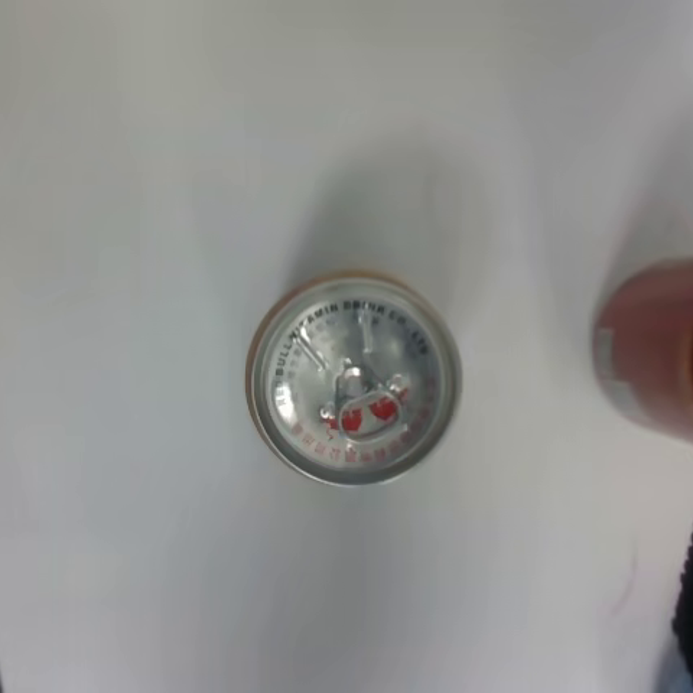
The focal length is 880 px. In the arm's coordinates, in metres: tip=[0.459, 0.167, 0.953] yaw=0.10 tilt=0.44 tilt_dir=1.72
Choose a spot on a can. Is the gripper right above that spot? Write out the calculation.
Can: at (354, 374)
Where the gripper would land: (321, 471)
Offset right in the image ~ 0.010 m
Offset up in the image ~ 0.026 m
Image right, in the arm's axes = (cos(yaw), sin(yaw)) = (cos(0.10), sin(0.10)) = (0.995, 0.100)
Image up, in the arm's axes = (-sin(yaw), cos(yaw)) = (-0.100, 0.995)
Move = offset right * image right + offset up * image up = 0.010 * (0.995, 0.100) + 0.026 * (-0.100, 0.995) = (0.007, 0.027) m
New position = tip + move = (0.459, 0.167) + (0.007, 0.027) = (0.466, 0.194) m
Distance to move = sqrt(0.007**2 + 0.027**2) = 0.028 m
Lined up (within 0.02 m)? 0.028 >= 0.02, so no
